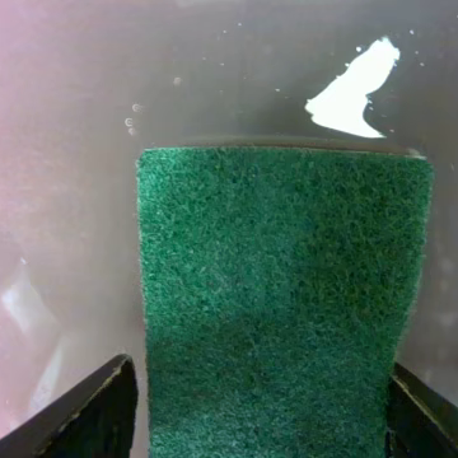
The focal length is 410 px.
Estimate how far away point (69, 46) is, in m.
0.106
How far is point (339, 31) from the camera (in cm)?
9.7
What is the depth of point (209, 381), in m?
0.082
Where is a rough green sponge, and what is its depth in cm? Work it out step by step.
Pixel: (284, 227)
Endpoints: (145, 302), (412, 302)
Size in the image = 412 - 145 = 267 px
Real size ≈ 5.2 cm
Distance from the camera = focal length * real size / size in the image = 410 * 5.2 / 267 = 8.0 cm
